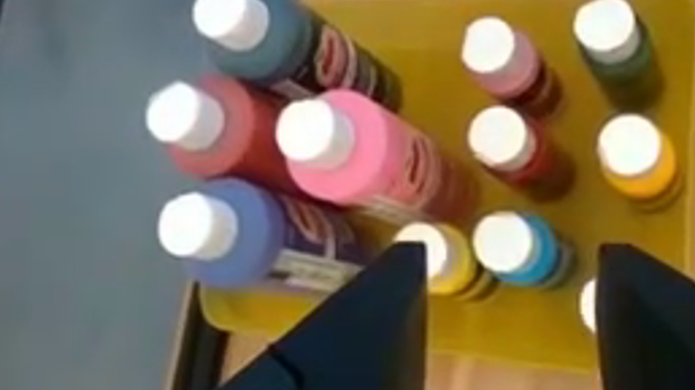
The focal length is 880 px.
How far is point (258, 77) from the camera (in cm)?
41.1
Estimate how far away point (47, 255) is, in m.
1.65
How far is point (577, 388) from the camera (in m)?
0.46
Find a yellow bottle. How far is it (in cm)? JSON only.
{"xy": [639, 155], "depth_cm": 37.6}
